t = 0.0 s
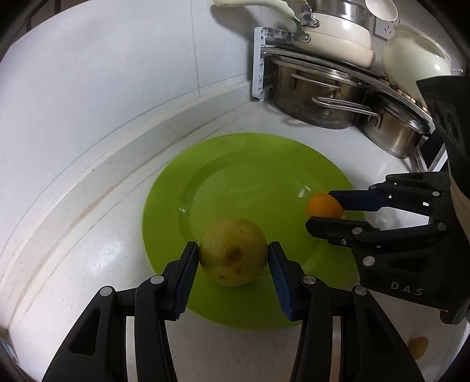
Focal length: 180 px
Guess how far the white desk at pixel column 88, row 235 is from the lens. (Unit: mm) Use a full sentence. As far as I can tell, the white desk at pixel column 88, row 235 is 159 mm from the camera.
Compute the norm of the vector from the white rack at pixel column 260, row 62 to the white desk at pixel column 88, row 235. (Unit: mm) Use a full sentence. The actual distance between the white rack at pixel column 260, row 62 and the white desk at pixel column 88, row 235 is close to 383 mm.
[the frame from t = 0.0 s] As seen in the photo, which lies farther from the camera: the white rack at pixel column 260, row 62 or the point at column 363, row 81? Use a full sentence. Comparing the point at column 363, row 81 and the white rack at pixel column 260, row 62, the more distant object is the white rack at pixel column 260, row 62.
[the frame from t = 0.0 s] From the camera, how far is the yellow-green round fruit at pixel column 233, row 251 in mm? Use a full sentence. Looking through the camera, the yellow-green round fruit at pixel column 233, row 251 is about 98 mm away.
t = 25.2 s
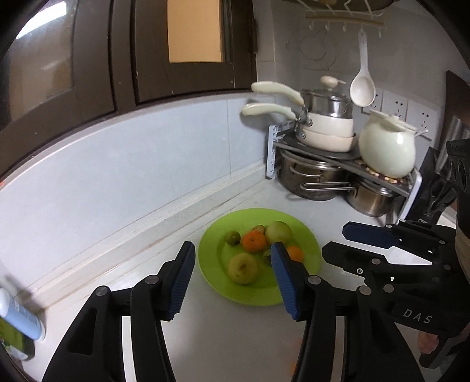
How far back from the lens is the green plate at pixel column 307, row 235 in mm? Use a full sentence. The green plate at pixel column 307, row 235 has a depth from the camera of 325 mm.
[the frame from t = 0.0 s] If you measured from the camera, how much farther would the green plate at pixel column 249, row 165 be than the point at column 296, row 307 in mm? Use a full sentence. From the viewpoint, the green plate at pixel column 249, row 165 is farther than the point at column 296, row 307 by approximately 149 mm.
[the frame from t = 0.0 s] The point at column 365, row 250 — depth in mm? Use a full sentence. The camera is separated from the point at column 365, row 250 by 80 mm.
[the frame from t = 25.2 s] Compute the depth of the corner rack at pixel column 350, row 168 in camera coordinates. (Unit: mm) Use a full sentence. The depth at the corner rack at pixel column 350, row 168 is 332 mm.
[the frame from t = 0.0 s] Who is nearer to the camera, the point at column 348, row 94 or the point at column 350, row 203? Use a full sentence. Of the point at column 348, row 94 and the point at column 350, row 203, the lower depth value goes to the point at column 350, row 203.
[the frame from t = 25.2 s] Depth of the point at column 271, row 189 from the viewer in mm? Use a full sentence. The point at column 271, row 189 sits 499 mm from the camera.
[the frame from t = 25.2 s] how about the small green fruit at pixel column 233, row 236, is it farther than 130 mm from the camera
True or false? True.
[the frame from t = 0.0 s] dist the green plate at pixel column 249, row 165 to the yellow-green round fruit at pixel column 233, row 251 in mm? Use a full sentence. The yellow-green round fruit at pixel column 233, row 251 lies at a distance from the green plate at pixel column 249, row 165 of about 135 mm.
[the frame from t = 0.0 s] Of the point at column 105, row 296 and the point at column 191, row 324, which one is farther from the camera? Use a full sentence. When the point at column 191, row 324 and the point at column 105, row 296 are compared by camera distance, the farther is the point at column 191, row 324.
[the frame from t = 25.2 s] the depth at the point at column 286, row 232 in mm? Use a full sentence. Along the camera's viewing axis, the point at column 286, row 232 is 301 mm out.
